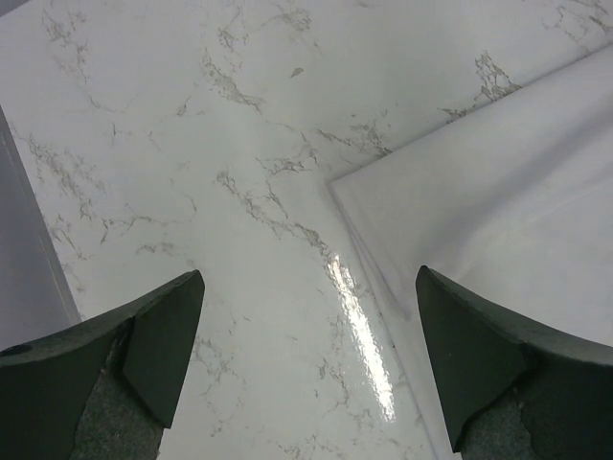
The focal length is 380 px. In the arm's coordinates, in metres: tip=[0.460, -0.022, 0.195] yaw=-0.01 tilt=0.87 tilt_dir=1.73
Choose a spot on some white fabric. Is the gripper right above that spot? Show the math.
White fabric: pixel (496, 201)
Where the gripper would land: (351, 248)
Error right in the picture ≈ 0.118 m
Error up in the picture ≈ 0.039 m
Picture right, in the arm's axes = (cos(yaw), sin(yaw)) = (cos(-0.01), sin(-0.01)) = (1.000, -0.010)
Picture up, in the arm's axes = (-sin(yaw), cos(yaw)) = (0.010, 1.000)
Move = error right · picture right + error up · picture up = 0.118 · (1.000, -0.010) + 0.039 · (0.010, 1.000) = (0.118, 0.038) m
New position = tip + move = (0.460, -0.022) + (0.118, 0.038) = (0.578, 0.016) m
Length of the move = √(0.118² + 0.038²) = 0.124 m
Lined up (within 0.02 m)? 0.124 ≥ 0.02, so no
